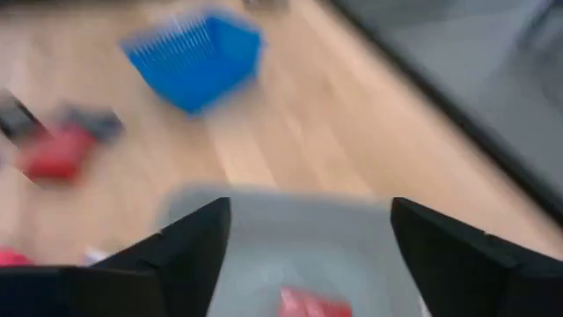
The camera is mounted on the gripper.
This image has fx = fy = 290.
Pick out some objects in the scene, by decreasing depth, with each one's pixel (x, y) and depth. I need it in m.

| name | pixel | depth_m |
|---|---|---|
| blue plastic basket | [191, 62] | 0.417 |
| black object | [106, 126] | 0.338 |
| black object | [17, 122] | 0.327 |
| red object | [60, 154] | 0.286 |
| red object | [8, 257] | 0.232 |

